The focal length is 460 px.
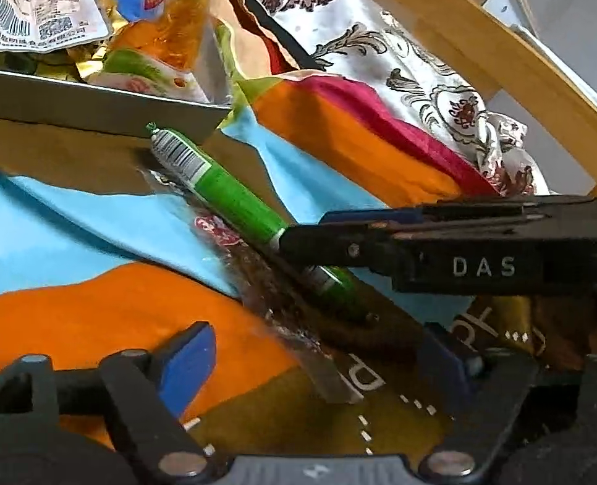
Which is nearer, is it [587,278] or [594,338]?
[587,278]

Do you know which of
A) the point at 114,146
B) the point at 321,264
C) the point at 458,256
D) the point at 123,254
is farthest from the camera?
the point at 114,146

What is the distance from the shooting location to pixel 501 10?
483mm

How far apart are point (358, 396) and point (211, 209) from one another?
0.11m

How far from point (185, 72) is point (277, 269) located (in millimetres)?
111

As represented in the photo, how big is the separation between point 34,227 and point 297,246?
11.1 cm

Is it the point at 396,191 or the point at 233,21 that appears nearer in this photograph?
the point at 396,191

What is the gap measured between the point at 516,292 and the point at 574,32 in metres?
2.97

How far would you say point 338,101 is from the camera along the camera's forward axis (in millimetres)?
296

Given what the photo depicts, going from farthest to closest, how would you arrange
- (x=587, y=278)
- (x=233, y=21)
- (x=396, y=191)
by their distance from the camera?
(x=233, y=21), (x=396, y=191), (x=587, y=278)

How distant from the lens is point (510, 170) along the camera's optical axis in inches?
12.14

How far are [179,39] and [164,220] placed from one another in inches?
4.83

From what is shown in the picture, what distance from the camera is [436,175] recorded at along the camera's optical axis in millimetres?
265

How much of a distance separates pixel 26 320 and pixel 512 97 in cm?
44.8

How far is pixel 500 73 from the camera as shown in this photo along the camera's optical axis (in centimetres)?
41.6

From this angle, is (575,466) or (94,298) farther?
(94,298)

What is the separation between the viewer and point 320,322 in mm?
208

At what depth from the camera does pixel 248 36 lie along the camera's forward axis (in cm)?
34.1

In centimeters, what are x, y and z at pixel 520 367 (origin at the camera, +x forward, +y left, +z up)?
(8.6, -4.7, -2.7)

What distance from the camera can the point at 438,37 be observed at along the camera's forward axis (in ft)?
1.48

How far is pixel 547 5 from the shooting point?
2.08 meters

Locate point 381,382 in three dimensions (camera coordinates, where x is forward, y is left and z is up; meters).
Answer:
(0.201, -0.038, -0.064)

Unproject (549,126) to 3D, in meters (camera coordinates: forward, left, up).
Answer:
(0.391, -0.245, 0.111)
